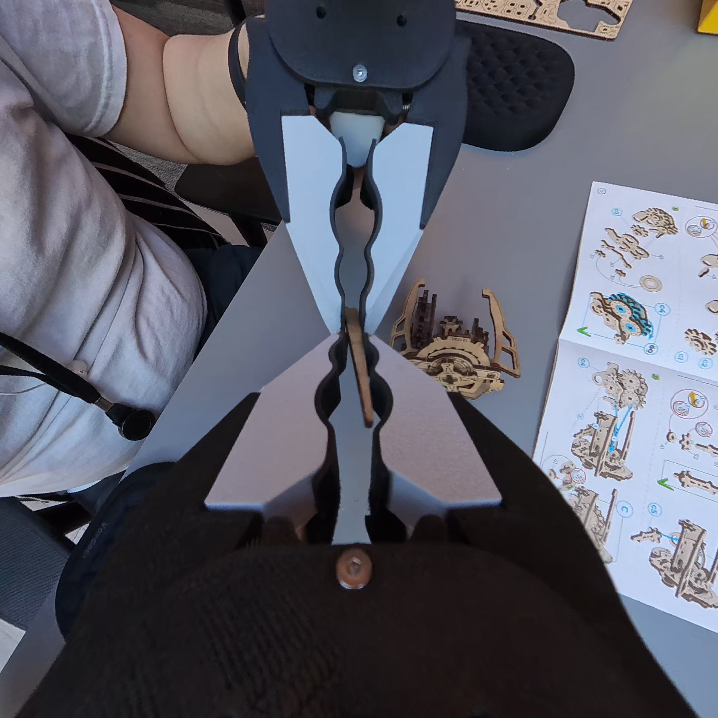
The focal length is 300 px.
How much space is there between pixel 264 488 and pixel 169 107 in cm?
38.8

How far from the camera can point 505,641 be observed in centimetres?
4.2

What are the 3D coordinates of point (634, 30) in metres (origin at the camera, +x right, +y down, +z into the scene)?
(0.277, -0.331, 0.303)

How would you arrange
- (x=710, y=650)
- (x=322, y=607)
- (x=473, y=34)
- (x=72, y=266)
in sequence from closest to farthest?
(x=322, y=607), (x=710, y=650), (x=72, y=266), (x=473, y=34)

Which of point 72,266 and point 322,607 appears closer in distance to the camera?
point 322,607

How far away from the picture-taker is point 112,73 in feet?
0.844

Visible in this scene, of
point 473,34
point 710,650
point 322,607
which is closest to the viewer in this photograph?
point 322,607

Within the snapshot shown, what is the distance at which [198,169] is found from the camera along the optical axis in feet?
1.479

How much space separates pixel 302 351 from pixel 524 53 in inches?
13.78

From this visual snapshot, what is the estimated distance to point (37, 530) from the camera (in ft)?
1.131

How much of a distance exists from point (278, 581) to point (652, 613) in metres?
0.259

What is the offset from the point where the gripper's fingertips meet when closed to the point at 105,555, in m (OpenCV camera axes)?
(-0.170, 0.146, 0.051)

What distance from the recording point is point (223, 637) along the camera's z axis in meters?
0.043

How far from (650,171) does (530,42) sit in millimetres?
168

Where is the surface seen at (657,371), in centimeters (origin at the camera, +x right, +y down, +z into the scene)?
(21.4, 0.9, 21.6)

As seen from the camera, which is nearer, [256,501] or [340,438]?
[256,501]

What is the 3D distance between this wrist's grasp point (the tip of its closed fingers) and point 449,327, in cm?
10.0

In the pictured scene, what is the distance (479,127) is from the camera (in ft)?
0.894

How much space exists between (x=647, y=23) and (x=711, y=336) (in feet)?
1.105

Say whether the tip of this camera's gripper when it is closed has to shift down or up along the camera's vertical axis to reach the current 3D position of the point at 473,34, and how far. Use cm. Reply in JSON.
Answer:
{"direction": "up", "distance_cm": 30.6}

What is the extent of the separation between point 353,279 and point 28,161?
24.7 cm

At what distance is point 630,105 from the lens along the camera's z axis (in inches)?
11.00

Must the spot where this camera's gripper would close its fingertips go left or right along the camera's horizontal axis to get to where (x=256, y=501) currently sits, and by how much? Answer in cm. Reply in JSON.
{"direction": "left", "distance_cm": 2.0}

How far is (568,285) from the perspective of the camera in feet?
0.792

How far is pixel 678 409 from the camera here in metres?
0.207

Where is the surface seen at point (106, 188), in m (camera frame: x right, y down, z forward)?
(-0.237, -0.160, 0.282)

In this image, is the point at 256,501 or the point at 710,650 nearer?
the point at 256,501
